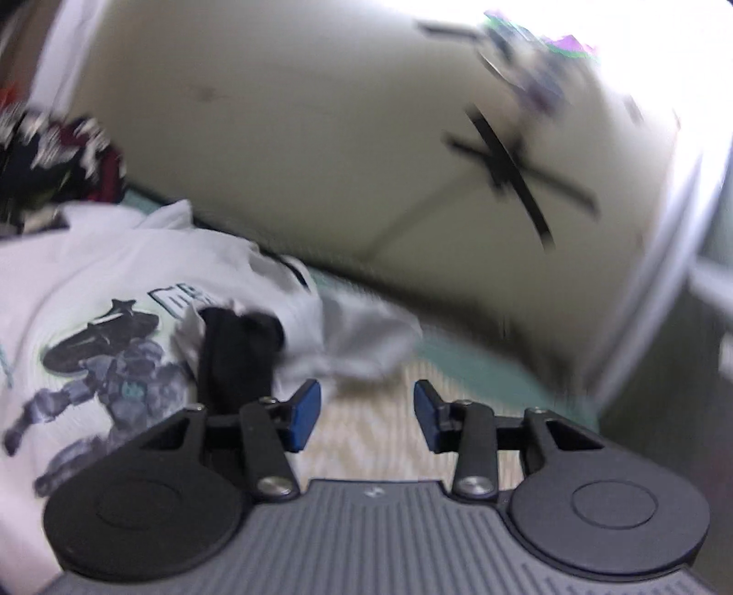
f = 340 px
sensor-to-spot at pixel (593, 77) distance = 28.6cm
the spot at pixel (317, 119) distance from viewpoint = 40.6cm
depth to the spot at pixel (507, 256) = 41.6cm
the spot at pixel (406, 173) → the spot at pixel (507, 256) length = 17.2cm
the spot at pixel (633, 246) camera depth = 35.4cm
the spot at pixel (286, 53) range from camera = 37.1cm
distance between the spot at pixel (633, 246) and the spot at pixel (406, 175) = 33.2cm
